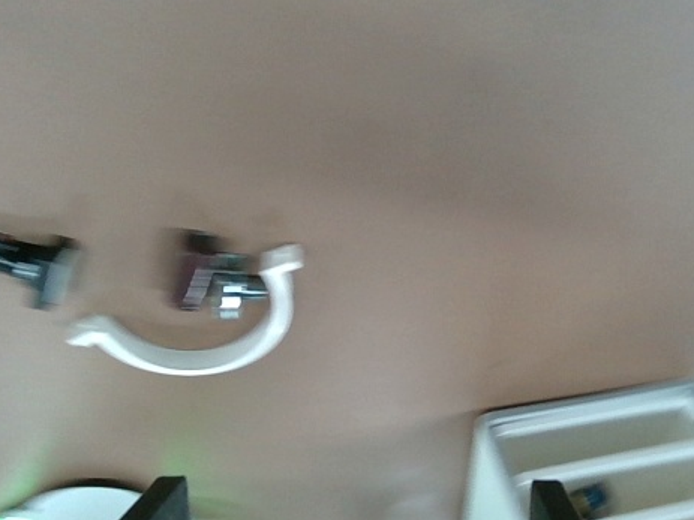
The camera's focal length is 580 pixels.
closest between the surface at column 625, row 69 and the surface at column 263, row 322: the surface at column 625, row 69
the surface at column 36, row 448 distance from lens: 60 cm
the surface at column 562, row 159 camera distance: 46 cm
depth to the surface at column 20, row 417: 57 cm
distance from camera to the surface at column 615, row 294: 56 cm
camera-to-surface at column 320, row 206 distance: 46 cm
